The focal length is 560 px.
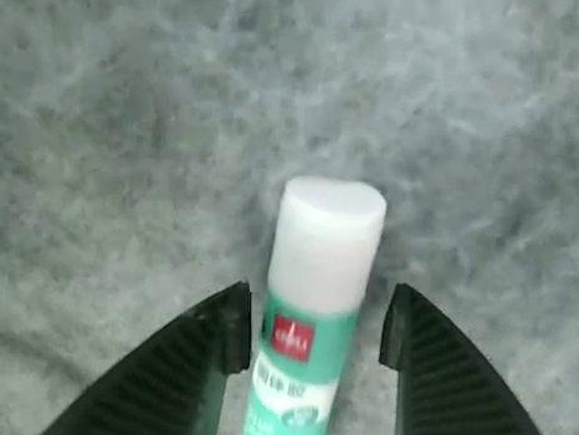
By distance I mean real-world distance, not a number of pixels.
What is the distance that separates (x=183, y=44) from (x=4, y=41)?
0.034 metres

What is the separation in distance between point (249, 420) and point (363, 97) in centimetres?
7.6

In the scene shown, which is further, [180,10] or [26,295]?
[26,295]

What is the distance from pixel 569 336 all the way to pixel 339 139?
72mm

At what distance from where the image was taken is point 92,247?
0.124 meters

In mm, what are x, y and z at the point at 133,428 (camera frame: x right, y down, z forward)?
(-24, 33, 88)

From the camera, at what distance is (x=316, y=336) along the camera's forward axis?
116 millimetres

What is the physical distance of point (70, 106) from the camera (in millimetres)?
112

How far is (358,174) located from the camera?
0.115 meters

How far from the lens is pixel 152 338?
10.7 cm

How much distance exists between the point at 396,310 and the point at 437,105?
0.042 metres

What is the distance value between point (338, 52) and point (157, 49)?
3.4 centimetres

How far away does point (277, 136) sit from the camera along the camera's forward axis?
0.370 feet

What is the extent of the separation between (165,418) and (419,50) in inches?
3.11

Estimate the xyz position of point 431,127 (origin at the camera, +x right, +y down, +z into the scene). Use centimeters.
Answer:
(2.8, -1.8, 11.1)

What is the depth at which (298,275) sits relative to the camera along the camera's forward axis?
0.367 ft

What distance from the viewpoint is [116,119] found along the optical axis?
0.369 feet

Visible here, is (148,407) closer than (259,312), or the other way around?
(148,407)

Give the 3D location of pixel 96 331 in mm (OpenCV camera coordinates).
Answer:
(-45, 27, 133)

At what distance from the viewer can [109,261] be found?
125 mm
